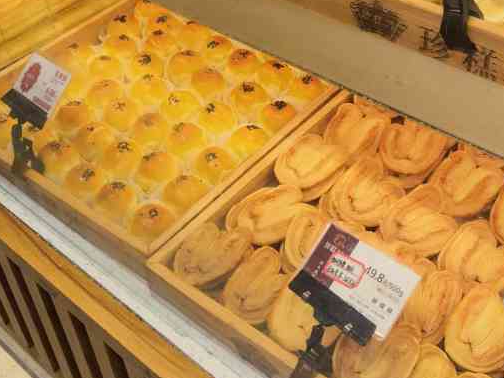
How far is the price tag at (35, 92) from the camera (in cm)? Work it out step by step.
Edges: (56, 63), (15, 120)
Physical span ≈ 7.7 cm
Span in the image = √((56 - 15)² + (120 - 63)²) = 70 px
Focal length ≈ 730 px
Distance = focal length · physical span / span in the image = 730 · 7.7 / 70 = 80.3 cm
